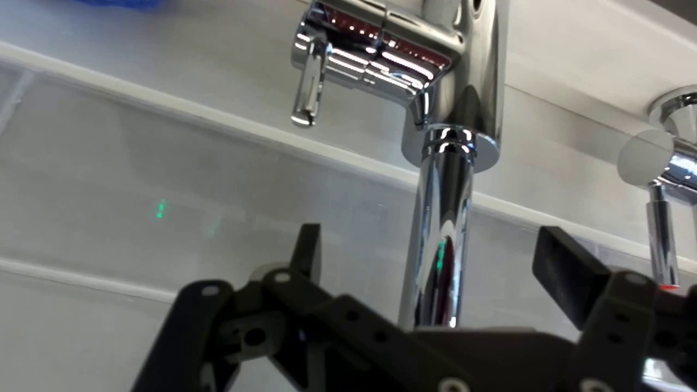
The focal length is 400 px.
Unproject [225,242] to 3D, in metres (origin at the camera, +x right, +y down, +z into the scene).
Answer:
(-0.072, 0.025, 0.229)

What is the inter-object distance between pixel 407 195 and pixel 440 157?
0.069m

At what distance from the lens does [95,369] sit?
0.641 feet

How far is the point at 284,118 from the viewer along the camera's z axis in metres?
0.253

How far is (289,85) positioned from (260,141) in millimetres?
43

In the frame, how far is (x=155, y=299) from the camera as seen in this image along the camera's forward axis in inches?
8.29

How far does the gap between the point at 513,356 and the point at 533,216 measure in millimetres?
232

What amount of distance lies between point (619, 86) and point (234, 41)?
282mm

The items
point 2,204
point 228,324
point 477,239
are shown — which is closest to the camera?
point 228,324

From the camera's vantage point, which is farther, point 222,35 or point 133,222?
point 222,35

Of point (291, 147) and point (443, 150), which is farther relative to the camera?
point (291, 147)

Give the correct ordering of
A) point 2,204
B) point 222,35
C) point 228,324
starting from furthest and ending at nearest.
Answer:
point 222,35 > point 2,204 > point 228,324

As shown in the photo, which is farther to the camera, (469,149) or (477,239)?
(477,239)

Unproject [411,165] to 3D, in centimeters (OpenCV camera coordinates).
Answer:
(4.0, -2.2, 27.0)

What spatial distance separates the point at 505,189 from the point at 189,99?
22.1cm

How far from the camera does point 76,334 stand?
19.6 cm

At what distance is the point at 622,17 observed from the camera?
250 millimetres

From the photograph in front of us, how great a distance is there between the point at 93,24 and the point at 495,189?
0.275 m

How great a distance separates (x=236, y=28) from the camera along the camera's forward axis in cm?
25.8

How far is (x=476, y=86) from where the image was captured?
216mm

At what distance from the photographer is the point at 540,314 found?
0.286 metres

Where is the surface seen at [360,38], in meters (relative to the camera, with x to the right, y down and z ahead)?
(0.005, -0.082, 0.207)

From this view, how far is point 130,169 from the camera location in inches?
8.81
